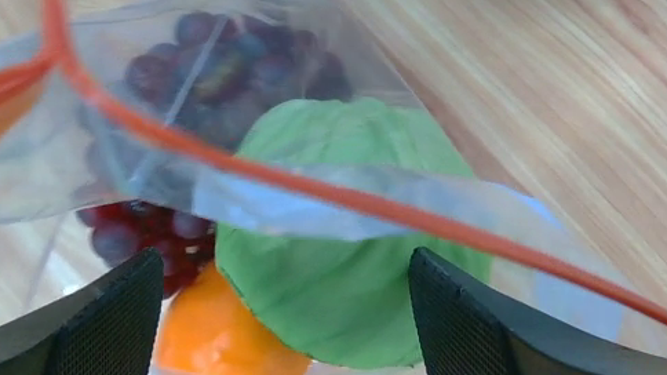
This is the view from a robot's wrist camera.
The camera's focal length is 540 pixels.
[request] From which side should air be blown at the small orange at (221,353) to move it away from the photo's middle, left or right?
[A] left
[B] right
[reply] [B] right
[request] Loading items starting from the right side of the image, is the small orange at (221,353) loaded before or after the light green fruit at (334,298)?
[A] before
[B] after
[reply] [B] after
